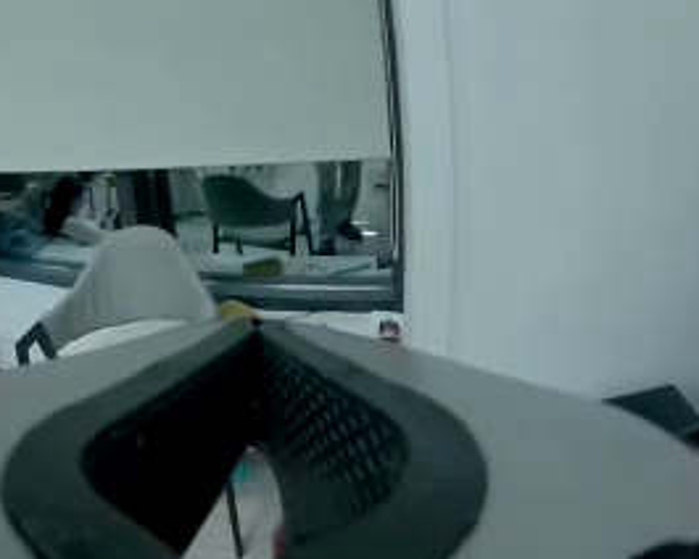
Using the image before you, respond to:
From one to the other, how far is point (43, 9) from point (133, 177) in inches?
25.69

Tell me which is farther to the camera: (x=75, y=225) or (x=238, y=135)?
(x=75, y=225)

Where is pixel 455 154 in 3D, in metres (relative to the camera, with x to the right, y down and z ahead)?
(0.242, -0.265, 0.866)

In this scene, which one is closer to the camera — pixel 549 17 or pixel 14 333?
pixel 549 17

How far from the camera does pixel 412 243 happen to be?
38.61 inches

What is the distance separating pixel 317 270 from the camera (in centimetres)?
160.0

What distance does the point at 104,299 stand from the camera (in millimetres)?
972

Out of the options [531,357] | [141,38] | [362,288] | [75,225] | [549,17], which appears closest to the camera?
[549,17]

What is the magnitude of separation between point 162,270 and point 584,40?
1.153 m

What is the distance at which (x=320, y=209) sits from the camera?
1.738m

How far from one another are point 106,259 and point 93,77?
22.43 inches

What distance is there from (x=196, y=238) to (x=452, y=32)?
1482 millimetres

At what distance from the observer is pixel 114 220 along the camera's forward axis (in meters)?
1.992

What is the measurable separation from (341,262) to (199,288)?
0.774 meters

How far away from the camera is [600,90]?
2.623ft

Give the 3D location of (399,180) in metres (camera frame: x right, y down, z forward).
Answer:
(0.146, -0.268, 1.109)

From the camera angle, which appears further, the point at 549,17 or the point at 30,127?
the point at 30,127

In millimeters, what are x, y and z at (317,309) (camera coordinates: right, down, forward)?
(-107, 106, 1431)

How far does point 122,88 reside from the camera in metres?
0.945

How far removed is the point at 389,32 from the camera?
0.880m

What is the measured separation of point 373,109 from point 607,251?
70.6 cm

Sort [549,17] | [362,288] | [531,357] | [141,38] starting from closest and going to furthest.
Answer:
[549,17]
[141,38]
[531,357]
[362,288]

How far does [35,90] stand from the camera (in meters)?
0.943
